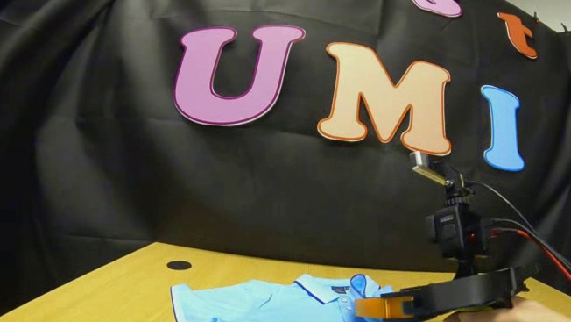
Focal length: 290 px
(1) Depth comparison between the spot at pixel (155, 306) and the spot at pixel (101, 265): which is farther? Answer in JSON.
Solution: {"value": "spot at pixel (101, 265)"}
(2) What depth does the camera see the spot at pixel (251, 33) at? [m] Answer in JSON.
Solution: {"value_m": 0.692}
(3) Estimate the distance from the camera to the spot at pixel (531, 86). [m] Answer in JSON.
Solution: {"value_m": 0.622}
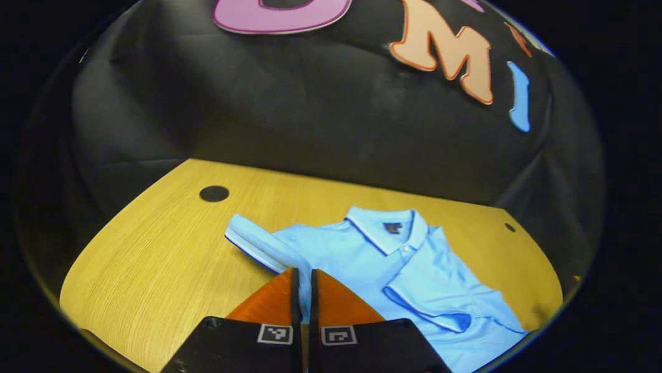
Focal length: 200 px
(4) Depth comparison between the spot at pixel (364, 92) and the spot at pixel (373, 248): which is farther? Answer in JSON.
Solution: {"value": "spot at pixel (364, 92)"}
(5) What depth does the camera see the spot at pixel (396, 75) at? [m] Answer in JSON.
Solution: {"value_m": 0.331}
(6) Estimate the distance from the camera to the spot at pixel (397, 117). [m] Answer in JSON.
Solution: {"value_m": 0.381}
